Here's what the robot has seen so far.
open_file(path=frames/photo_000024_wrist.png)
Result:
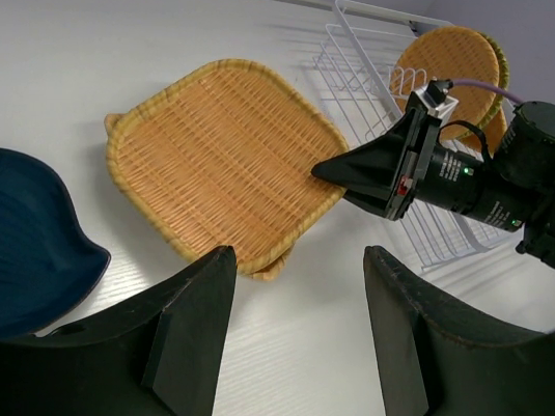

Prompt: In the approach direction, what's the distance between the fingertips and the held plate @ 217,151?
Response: 0.208 m.

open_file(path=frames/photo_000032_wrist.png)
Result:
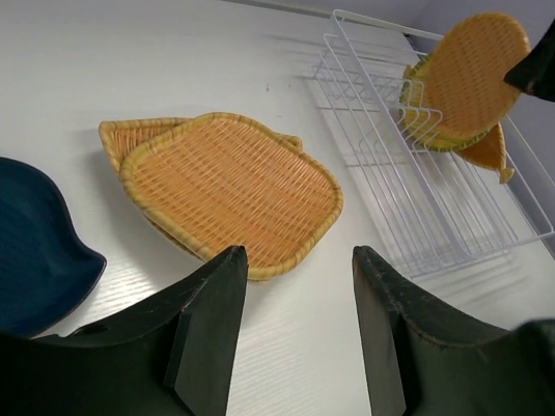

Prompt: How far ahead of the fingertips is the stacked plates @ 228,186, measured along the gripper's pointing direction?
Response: 0.184 m.

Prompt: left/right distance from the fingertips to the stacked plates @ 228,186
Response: Left 0.077 m.

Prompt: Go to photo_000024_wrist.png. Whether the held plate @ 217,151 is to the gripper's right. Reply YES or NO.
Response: NO.

